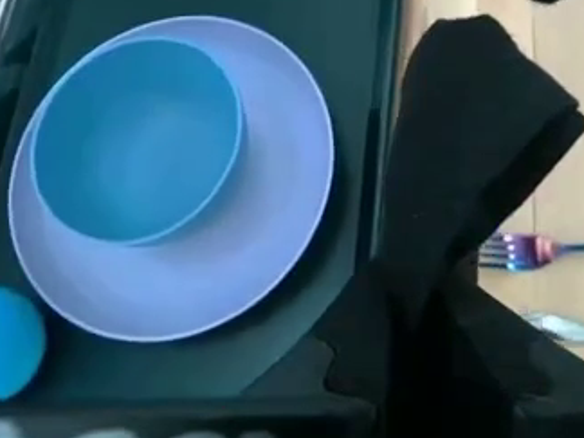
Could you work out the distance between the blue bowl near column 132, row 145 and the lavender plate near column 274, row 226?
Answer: 0.131 m
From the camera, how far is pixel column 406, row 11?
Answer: 0.461 m
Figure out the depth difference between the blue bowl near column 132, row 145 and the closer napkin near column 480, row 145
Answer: 0.368 m
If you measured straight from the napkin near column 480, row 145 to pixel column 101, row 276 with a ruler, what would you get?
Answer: 0.389 m
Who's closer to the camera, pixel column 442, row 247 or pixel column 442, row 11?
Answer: pixel column 442, row 247
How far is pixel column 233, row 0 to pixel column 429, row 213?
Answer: 0.462 m
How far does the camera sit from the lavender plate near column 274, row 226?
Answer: 0.422 m
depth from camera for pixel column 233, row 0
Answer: 0.507 m
